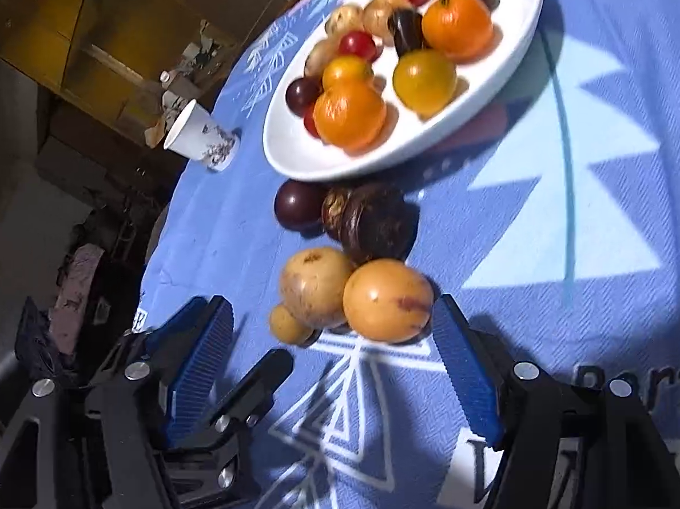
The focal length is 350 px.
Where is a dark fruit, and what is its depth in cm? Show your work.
Pixel: (301, 95)
Endpoints: (289, 108), (314, 80)
Span in pixels = sqrt((314 - 289)^2 + (108 - 80)^2) = 38 px
Physical span: about 3.1 cm
Depth = focal length * physical span / span in pixels = 350 * 3.1 / 38 = 28.6 cm
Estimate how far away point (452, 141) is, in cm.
19.3
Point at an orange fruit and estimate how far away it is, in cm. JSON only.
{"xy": [457, 25], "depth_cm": 17.5}
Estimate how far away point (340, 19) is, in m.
0.31
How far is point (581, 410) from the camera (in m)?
0.06
